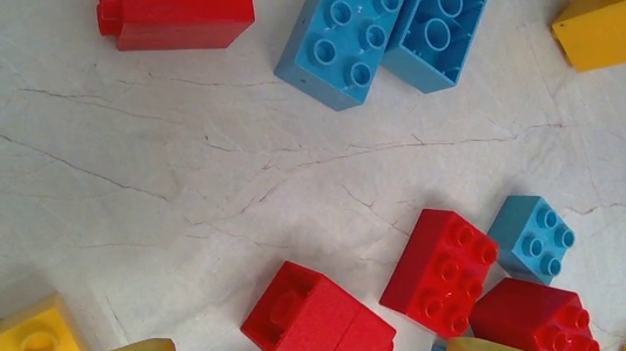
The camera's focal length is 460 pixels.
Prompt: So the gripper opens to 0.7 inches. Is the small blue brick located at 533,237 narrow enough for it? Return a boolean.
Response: False

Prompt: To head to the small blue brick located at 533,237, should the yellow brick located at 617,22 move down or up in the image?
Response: down

